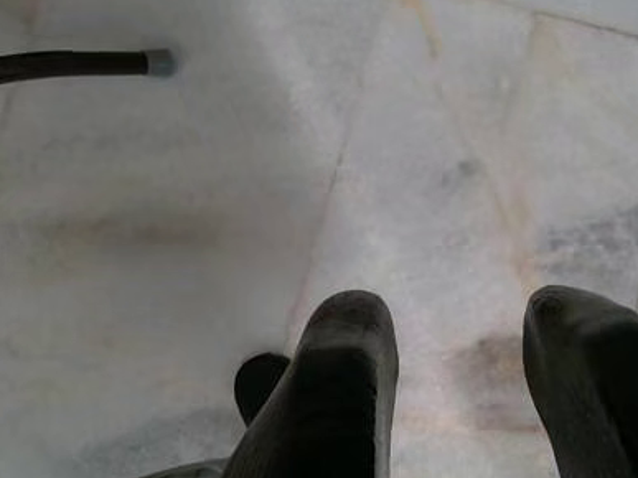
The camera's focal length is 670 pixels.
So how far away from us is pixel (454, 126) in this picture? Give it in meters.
about 0.668 meters
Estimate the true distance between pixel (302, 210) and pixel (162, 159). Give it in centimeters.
about 14.9 centimeters
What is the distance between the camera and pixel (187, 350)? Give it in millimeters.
about 661 millimeters
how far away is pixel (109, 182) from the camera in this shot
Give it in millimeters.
about 685 millimeters
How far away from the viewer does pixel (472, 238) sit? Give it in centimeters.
about 65.5 centimeters
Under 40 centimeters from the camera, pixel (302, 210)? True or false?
false
